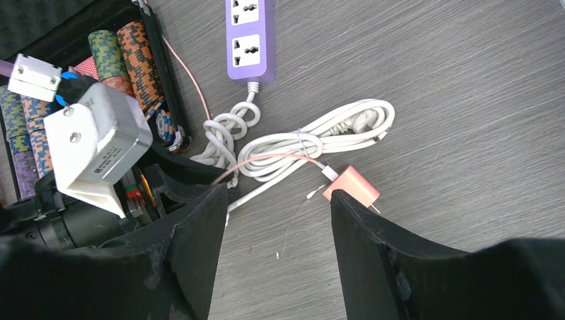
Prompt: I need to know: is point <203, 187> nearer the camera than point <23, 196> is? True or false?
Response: true

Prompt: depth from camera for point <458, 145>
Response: 29.0 centimetres from the camera.

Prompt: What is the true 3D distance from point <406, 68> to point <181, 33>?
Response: It comes to 29.0 centimetres.

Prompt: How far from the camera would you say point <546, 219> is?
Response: 26.8 centimetres, roughly.

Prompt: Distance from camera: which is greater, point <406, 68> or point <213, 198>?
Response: Point <406, 68> lies farther out.

